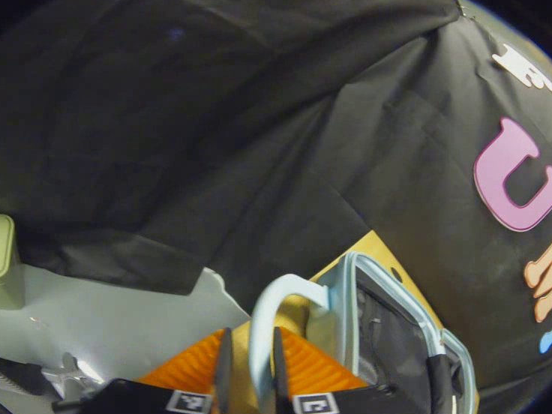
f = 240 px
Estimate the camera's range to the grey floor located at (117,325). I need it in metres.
~0.552 m
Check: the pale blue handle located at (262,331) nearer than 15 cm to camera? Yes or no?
yes
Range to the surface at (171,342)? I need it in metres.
~0.637 m
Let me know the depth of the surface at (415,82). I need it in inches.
~22.2 in
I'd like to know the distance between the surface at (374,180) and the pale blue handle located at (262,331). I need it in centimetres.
~66.8 cm
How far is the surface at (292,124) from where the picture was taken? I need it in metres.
~0.623 m
